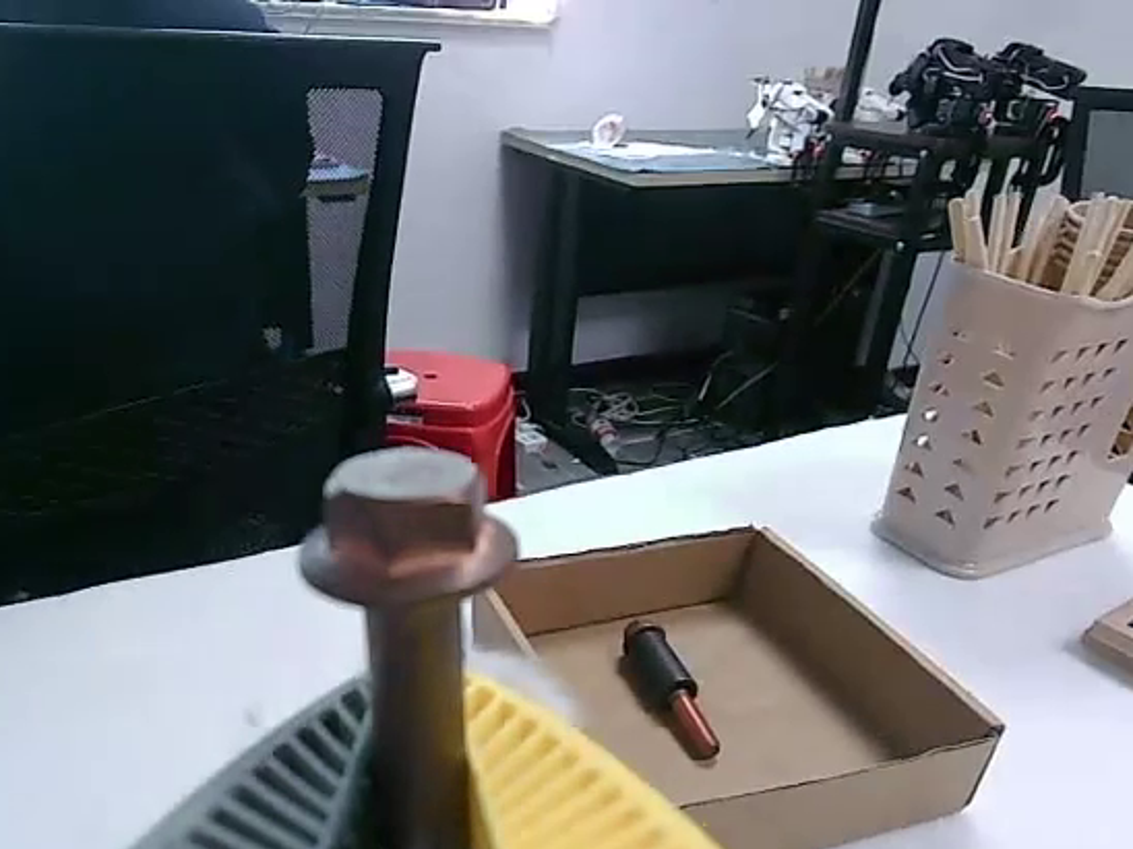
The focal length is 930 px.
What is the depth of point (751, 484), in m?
0.607
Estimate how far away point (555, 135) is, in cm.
227.7
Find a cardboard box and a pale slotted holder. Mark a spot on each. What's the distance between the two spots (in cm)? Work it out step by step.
Cardboard box: at (854, 742), depth ≈ 39.0 cm
Pale slotted holder: at (1016, 453), depth ≈ 46.5 cm
Gap across the image ≈ 16.6 cm
Depth gap = 46.5 - 39.0 = 7.5 cm
Distance = √(gap across the image² + depth gap²) = √(16.6² + 7.5²) = 18.2 cm
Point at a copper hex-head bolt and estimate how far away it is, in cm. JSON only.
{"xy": [404, 546], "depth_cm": 9.2}
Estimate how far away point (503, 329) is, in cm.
248.8
